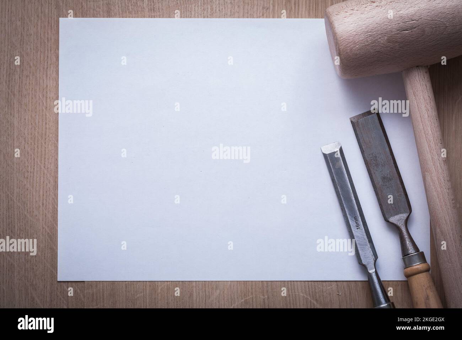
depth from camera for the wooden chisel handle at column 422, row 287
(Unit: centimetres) 26.4 cm
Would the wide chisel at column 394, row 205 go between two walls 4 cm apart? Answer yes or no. Yes
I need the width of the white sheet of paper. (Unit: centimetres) 21.6 cm
